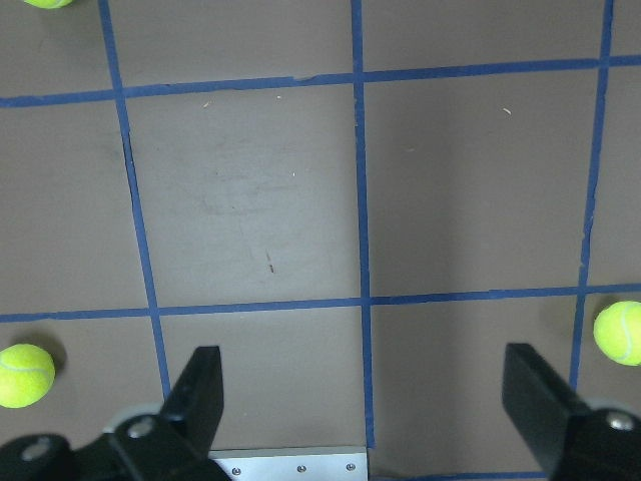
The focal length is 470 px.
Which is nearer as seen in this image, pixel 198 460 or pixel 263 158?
pixel 198 460

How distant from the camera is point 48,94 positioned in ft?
1.539

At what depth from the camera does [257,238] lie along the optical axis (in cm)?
50.9

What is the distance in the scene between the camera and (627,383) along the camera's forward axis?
1.811 ft

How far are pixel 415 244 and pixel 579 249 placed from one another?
0.179m

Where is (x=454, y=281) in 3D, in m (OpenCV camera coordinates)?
(0.139, 0.047, 0.520)

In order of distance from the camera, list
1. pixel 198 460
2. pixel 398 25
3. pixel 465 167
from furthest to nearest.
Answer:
pixel 465 167 → pixel 398 25 → pixel 198 460

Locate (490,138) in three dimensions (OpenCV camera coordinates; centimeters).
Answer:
(16.5, -10.2, 47.7)

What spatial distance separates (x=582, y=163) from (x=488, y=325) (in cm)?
20.0

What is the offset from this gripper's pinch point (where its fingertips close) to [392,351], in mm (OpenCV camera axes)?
(62, 92, 385)

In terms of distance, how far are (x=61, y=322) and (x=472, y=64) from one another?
52.7 centimetres

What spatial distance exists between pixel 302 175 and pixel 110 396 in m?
0.356

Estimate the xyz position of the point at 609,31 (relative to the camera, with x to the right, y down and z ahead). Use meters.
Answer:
(0.270, -0.200, 0.449)

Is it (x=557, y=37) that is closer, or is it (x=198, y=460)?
(x=198, y=460)

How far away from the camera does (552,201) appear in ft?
1.623

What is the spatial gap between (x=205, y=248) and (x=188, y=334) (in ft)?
0.354

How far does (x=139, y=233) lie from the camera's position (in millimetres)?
508

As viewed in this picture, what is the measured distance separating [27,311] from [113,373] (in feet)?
0.393

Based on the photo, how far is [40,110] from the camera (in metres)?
0.473

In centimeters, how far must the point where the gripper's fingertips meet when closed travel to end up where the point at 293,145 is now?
35.2

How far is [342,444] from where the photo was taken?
0.580 metres

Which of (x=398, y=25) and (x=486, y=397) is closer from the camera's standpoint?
(x=398, y=25)

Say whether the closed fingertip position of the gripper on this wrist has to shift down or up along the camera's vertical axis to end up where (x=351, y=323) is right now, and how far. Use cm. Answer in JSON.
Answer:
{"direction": "down", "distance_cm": 5.8}

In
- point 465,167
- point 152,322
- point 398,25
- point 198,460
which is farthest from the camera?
point 152,322

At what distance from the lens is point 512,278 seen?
20.41 inches

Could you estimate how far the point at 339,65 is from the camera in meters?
0.459

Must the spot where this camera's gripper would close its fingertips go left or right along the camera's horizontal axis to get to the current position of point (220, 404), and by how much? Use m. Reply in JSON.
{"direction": "left", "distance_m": 0.044}
